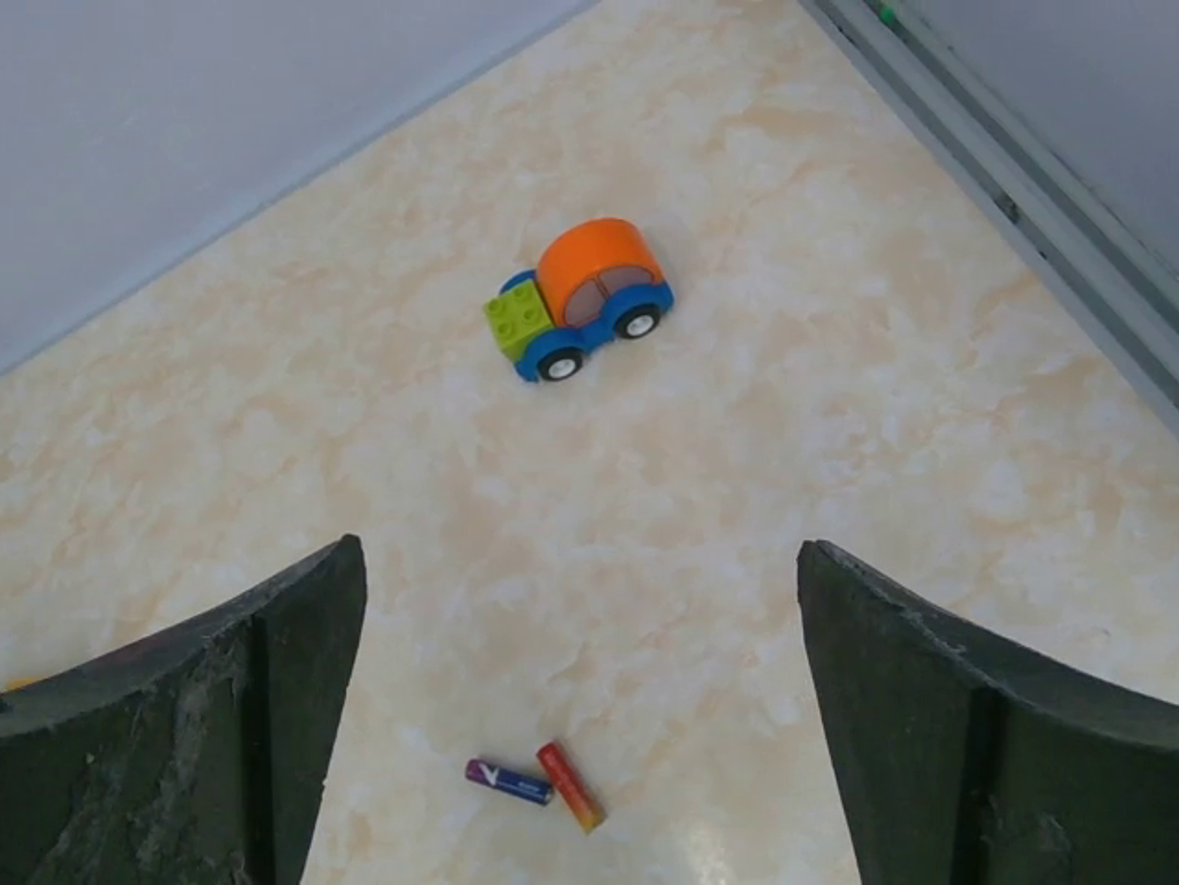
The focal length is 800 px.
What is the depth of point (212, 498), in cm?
50.1
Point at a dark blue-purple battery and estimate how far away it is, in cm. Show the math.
Pixel: (483, 773)
Opposite edges: (467, 768), (551, 796)
Span in the image = √((551 − 467)² + (796 − 768)²) = 89 px
True span ≈ 4.4 cm
Depth = focal length × true span ÷ span in the image = 800 × 4.4 ÷ 89 = 39.6 cm
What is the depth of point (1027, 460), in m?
0.362
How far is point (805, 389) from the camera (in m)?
0.406
